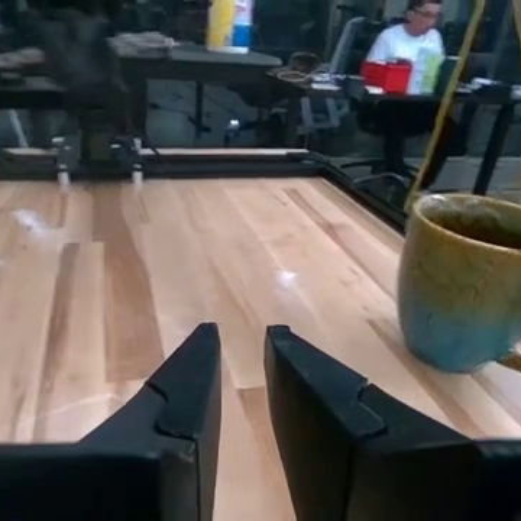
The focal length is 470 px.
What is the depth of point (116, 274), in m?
0.457
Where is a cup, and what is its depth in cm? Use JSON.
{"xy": [489, 251], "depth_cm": 28.4}
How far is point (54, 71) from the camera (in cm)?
48.0
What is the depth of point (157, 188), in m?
0.687
